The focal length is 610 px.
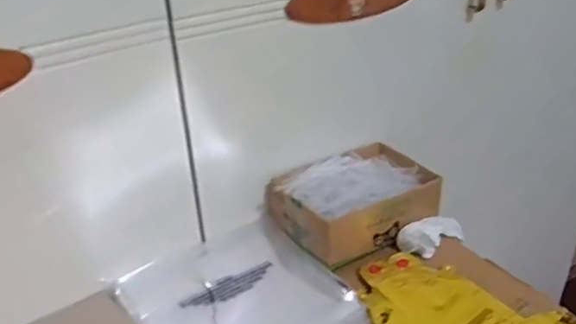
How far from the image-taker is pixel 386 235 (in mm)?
734

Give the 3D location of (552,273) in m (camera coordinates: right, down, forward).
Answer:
(0.662, 0.278, 1.443)

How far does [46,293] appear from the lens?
691 millimetres

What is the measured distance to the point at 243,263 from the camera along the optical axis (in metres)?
0.807

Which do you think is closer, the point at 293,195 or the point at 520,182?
the point at 293,195

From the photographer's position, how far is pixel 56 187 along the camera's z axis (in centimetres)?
68.0

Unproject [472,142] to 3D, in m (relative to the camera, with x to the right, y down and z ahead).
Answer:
(0.380, -0.040, 1.214)

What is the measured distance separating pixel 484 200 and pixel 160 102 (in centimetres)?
89.3

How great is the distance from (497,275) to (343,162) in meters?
0.239

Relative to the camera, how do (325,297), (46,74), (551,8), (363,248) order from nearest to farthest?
(46,74)
(363,248)
(325,297)
(551,8)

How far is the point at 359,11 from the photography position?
73.8 centimetres

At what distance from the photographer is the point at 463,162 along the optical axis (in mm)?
1259

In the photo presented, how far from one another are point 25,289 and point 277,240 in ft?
0.966

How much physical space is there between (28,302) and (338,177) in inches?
14.64

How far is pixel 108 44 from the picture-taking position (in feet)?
2.101

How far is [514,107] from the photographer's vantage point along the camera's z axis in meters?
1.138

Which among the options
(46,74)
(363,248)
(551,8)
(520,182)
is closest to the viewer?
(46,74)

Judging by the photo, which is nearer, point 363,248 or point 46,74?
point 46,74

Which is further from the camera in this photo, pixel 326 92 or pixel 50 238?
pixel 326 92

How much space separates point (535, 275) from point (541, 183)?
288 millimetres

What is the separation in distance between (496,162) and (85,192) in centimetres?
86.4

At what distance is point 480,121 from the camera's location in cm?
116.8

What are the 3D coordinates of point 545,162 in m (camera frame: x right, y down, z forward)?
(0.545, 0.002, 1.235)
